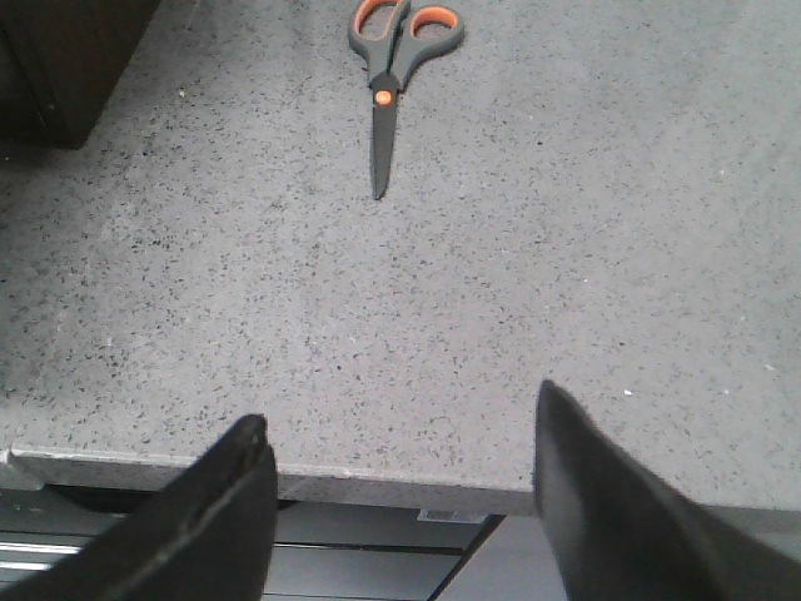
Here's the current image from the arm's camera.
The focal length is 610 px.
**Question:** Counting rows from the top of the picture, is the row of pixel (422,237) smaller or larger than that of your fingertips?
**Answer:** smaller

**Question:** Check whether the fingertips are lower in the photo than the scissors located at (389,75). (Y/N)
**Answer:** Y

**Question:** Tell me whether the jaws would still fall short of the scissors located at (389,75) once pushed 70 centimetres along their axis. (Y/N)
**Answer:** N

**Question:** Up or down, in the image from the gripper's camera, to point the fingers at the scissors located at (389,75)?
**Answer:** up

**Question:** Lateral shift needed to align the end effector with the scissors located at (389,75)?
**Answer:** 1.0 centimetres to the left

